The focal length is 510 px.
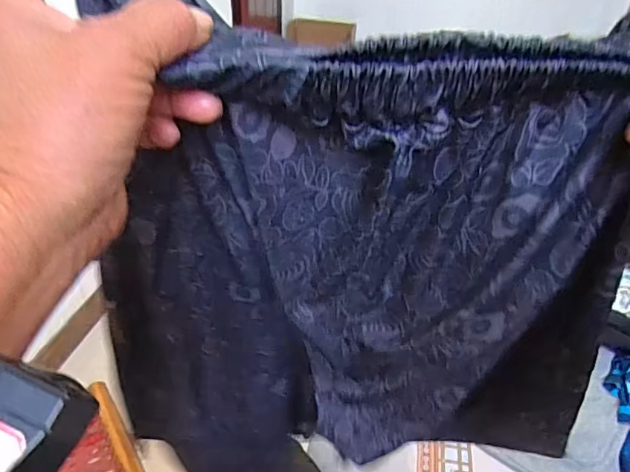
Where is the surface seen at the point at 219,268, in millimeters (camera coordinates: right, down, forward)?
(-71, 26, 389)

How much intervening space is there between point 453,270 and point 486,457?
518 millimetres

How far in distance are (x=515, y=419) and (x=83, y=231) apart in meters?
0.43

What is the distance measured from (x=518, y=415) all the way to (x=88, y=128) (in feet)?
1.45

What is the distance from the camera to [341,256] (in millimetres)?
336

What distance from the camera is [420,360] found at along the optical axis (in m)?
0.38

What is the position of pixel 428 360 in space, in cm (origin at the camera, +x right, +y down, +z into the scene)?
(8.7, 9.5, 37.6)

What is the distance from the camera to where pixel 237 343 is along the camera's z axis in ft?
1.44

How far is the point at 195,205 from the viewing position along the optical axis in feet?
1.12

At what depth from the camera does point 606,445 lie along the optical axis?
0.71 metres

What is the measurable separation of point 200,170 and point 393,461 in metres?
0.57

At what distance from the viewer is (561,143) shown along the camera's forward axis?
11.01 inches

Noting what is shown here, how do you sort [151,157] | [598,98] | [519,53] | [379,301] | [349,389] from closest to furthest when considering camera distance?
[519,53] < [598,98] < [151,157] < [379,301] < [349,389]

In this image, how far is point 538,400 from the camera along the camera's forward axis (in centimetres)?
43.3

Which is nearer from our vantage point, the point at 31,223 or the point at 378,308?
the point at 31,223

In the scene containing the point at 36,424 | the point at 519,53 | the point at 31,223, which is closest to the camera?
the point at 36,424

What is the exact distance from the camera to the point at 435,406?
0.41 meters

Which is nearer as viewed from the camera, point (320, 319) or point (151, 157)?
point (151, 157)

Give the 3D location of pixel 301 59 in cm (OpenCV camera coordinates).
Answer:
(-0.5, -7.2, 22.8)

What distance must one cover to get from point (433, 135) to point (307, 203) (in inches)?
3.96

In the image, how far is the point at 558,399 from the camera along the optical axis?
0.41 metres

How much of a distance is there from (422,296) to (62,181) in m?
0.24
